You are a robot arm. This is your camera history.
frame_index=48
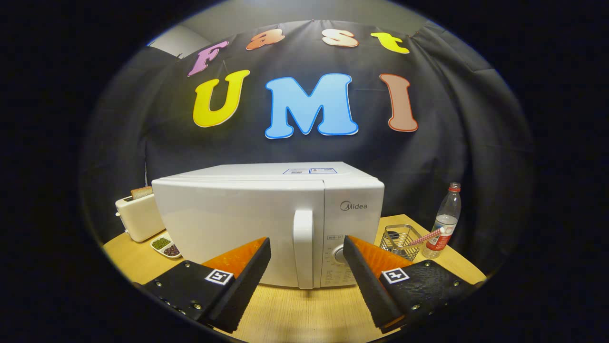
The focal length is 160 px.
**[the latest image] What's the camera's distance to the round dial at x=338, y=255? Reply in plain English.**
Relative to the camera, the round dial at x=338, y=255 sits at a depth of 17 cm.

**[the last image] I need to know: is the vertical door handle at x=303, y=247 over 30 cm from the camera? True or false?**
false

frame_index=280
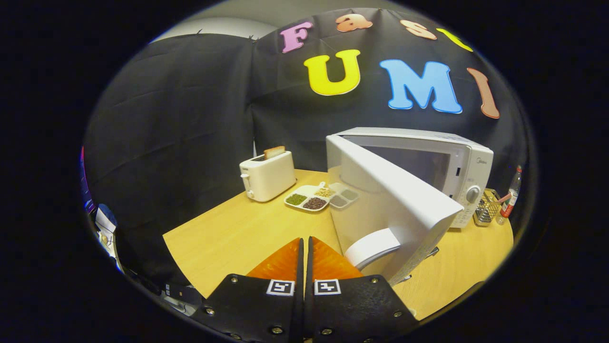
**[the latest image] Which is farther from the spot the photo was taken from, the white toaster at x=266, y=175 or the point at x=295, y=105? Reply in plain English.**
Out of the white toaster at x=266, y=175 and the point at x=295, y=105, the one further from the camera is the point at x=295, y=105.

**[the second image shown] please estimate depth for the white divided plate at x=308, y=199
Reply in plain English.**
The white divided plate at x=308, y=199 lies at roughly 53 cm from the camera.

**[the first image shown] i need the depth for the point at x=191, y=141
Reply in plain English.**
The point at x=191, y=141 appears at a camera distance of 56 cm.

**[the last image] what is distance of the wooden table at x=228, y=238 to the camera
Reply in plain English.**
The scene depth at the wooden table at x=228, y=238 is 37 cm.

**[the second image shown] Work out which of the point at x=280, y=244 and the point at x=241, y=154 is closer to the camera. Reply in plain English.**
Of the point at x=280, y=244 and the point at x=241, y=154, nearest the camera position is the point at x=280, y=244.

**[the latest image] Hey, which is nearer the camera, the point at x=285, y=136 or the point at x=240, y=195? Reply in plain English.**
Looking at the point at x=285, y=136 and the point at x=240, y=195, the camera sits closer to the point at x=240, y=195.

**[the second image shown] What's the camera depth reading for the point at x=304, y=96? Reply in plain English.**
Relative to the camera, the point at x=304, y=96 sits at a depth of 72 cm.

